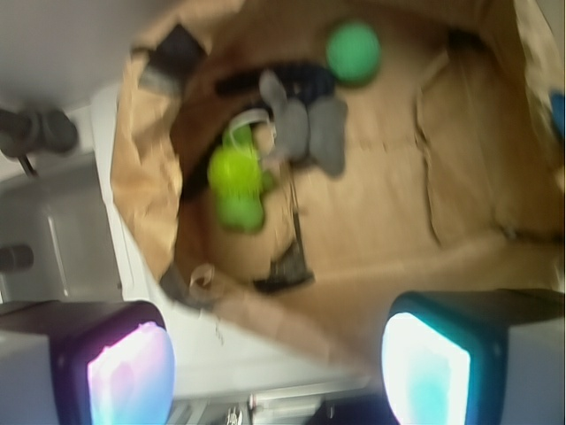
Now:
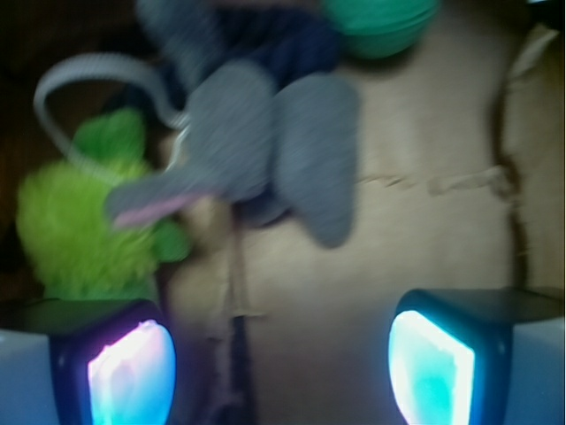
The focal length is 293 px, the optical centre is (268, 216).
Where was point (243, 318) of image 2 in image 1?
[297, 214]
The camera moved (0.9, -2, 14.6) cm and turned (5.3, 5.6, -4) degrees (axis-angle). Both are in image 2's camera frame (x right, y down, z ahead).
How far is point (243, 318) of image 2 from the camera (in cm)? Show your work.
Match in image 1: (297, 214)
Lens distortion: small
With the camera's turn undone = (297, 214) rotated by (-5.3, -5.6, 4) degrees = (267, 242)
Disparity in y = 242 - 318 = -76 px
Pixels from centre = 242 - 216 = 26 px
Depth = (focal length · move down - pixels from centre · move ahead) / disparity = (293 · (-2) - 26 · 14.6) / (-76) = (-586 - 379.6) / (-76) = -965.6 / (-76) = 12.7 cm
